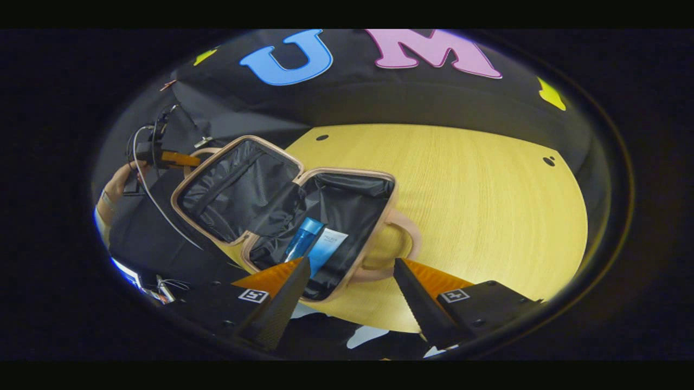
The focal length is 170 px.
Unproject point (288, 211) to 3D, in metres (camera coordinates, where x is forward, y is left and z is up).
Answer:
(0.367, 0.136, -0.009)

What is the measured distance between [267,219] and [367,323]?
315mm

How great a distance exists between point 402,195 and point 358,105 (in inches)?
17.32

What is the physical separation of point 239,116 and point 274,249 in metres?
0.65

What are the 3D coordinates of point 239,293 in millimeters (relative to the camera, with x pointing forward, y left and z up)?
(65, 64, -57)

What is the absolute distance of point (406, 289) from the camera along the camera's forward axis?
104mm

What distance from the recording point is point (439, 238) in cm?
27.0

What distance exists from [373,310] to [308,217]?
0.25 m

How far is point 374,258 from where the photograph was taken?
0.968ft

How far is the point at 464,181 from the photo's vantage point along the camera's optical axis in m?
0.31

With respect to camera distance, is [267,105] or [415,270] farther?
[267,105]

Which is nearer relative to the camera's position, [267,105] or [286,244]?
[286,244]

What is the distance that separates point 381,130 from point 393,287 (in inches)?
21.99

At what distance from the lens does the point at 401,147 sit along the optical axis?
44.4cm

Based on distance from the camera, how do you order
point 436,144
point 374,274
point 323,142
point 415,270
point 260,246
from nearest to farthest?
point 415,270
point 374,274
point 260,246
point 436,144
point 323,142

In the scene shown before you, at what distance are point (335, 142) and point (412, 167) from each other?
1.077ft

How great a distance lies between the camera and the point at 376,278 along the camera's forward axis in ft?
0.78

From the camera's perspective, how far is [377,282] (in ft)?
0.83

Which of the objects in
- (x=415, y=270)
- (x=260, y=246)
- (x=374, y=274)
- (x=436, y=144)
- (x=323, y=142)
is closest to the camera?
(x=415, y=270)

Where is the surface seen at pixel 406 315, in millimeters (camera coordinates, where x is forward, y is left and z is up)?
(197, -98, -203)

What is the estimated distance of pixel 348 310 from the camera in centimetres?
23.6

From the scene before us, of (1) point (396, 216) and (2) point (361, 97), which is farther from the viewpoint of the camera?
(2) point (361, 97)

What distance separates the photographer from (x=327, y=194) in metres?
0.39
